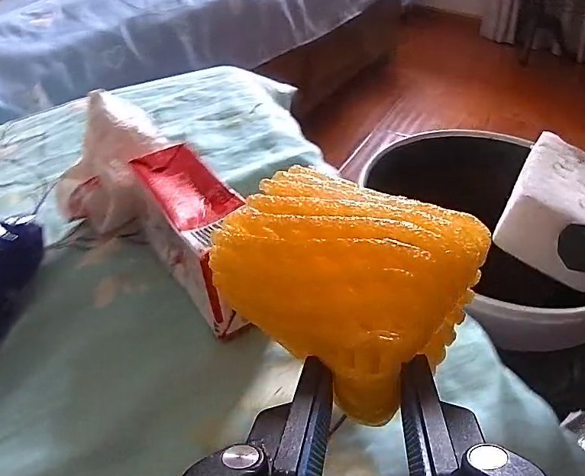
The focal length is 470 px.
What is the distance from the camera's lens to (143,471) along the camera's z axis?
0.146 metres

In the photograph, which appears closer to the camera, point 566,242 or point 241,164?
point 566,242

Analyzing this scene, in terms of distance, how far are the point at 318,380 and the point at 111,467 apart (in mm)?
99

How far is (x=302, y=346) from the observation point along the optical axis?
11.5cm

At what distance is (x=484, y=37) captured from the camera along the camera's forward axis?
2.114m

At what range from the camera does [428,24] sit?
2248 mm

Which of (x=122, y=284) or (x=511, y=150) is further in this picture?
(x=511, y=150)

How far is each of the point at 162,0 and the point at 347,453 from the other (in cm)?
75.6

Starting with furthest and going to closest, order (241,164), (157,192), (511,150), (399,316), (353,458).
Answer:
(511,150) → (241,164) → (157,192) → (353,458) → (399,316)

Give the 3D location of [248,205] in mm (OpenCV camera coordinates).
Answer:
(-13, -9, 134)

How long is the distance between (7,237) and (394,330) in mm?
186

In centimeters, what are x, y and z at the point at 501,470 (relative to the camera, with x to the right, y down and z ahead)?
(3.3, 3.9, 6.6)

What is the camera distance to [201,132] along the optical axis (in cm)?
32.7

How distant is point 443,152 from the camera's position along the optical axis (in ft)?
1.179

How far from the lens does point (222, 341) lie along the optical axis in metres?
0.191

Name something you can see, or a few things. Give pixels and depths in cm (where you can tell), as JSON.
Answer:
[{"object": "orange foam fruit net", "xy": [352, 268]}, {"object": "green bedcover", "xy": [139, 382], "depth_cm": 17.6}, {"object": "block", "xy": [559, 205], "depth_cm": 15.8}, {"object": "red-and-white carton", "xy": [189, 222], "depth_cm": 18.5}]

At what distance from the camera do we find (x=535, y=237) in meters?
0.166
